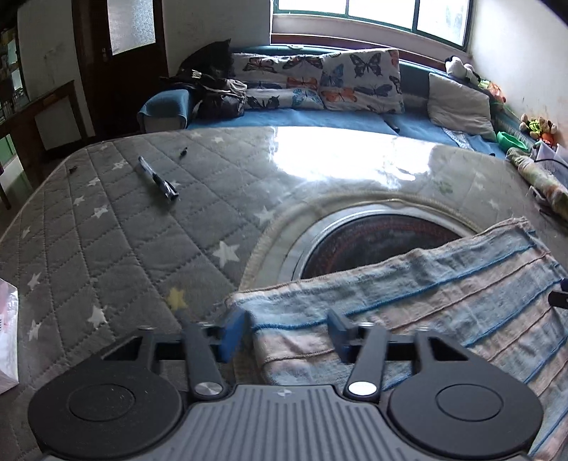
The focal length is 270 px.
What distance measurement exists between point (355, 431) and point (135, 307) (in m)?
0.201

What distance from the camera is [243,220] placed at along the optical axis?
260 millimetres

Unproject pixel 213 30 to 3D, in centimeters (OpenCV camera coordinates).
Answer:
(-51.8, -155.7, 132.7)

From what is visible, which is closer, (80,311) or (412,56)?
(80,311)

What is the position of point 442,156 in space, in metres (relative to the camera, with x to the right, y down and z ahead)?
(0.283, -0.166, 0.392)

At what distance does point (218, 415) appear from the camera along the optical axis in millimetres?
50

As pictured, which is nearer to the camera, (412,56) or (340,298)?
(340,298)

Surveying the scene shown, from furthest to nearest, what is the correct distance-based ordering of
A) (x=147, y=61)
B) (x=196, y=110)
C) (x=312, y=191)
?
(x=147, y=61), (x=196, y=110), (x=312, y=191)

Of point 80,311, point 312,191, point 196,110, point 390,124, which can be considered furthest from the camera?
point 390,124

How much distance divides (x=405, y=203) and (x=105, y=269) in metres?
0.337

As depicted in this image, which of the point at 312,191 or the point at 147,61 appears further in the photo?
the point at 147,61

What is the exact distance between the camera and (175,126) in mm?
1083

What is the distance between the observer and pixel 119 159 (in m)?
0.359

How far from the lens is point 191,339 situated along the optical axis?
0.086 metres

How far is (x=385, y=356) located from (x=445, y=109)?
2100mm

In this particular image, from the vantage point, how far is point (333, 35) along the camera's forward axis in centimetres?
177.9

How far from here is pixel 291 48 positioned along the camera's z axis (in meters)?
1.400

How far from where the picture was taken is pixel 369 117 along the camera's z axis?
4.557 feet

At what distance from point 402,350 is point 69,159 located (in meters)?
0.628

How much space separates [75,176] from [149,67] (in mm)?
1964

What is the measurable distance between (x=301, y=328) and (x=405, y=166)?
0.985 feet

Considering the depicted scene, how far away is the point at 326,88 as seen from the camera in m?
1.458

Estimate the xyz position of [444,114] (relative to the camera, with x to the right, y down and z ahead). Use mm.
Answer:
(1150, -971, 1458)
